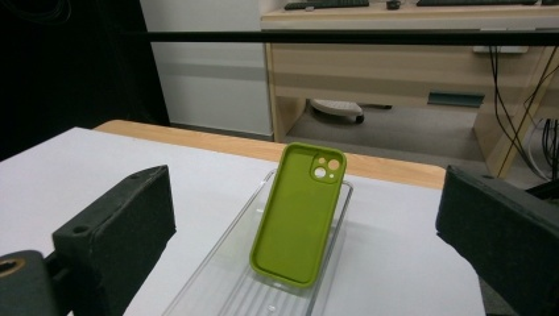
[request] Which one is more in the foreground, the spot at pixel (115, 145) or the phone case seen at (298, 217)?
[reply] phone case seen at (298, 217)
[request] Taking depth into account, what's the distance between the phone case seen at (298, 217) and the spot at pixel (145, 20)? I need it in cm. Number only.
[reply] 172.3
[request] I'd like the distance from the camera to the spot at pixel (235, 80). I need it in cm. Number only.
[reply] 164.6
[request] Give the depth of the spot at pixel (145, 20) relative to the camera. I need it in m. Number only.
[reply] 1.605
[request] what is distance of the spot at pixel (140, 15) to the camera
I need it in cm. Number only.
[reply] 150.0
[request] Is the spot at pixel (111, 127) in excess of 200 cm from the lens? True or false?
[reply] False.
